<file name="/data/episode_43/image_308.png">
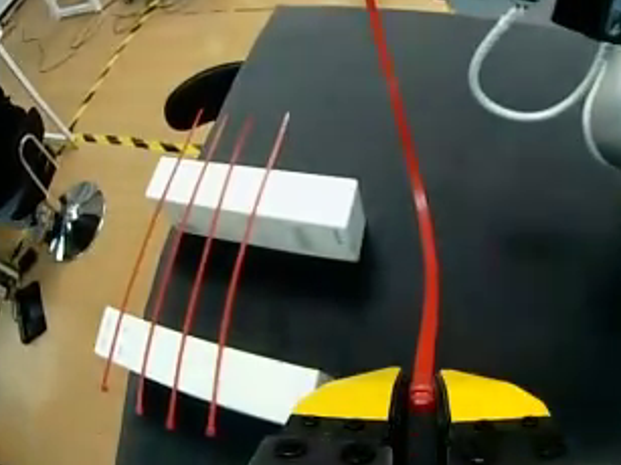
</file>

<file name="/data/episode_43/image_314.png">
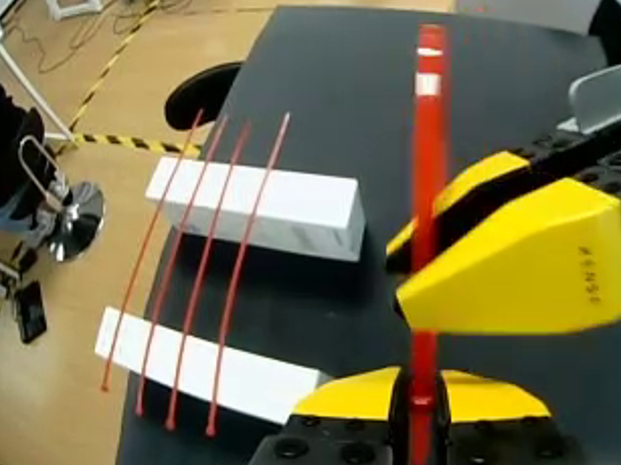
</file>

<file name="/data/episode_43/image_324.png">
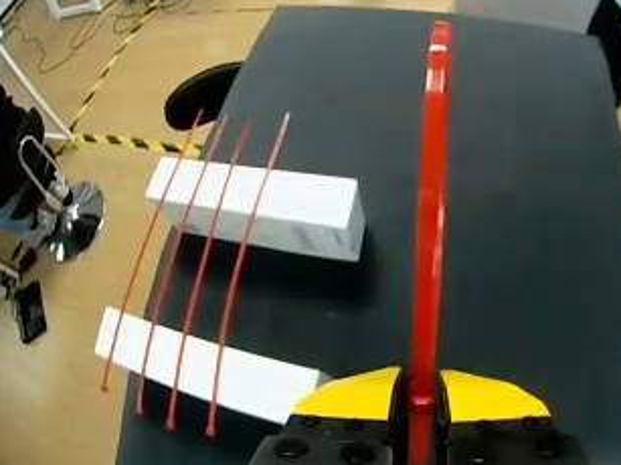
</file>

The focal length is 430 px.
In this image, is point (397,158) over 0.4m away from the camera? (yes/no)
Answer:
yes
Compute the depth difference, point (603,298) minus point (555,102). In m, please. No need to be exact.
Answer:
-0.14
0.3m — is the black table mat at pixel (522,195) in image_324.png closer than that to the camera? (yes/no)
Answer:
no
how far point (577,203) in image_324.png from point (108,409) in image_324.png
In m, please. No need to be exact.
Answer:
1.59
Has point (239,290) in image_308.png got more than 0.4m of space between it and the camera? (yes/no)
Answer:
yes
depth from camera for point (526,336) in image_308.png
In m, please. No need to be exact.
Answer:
0.48
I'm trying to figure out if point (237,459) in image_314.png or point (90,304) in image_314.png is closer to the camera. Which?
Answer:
point (237,459) in image_314.png
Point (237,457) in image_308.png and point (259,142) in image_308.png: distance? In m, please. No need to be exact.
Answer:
0.47
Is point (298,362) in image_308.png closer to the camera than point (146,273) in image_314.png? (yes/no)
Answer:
yes
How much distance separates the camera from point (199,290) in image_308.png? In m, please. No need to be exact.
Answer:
0.60
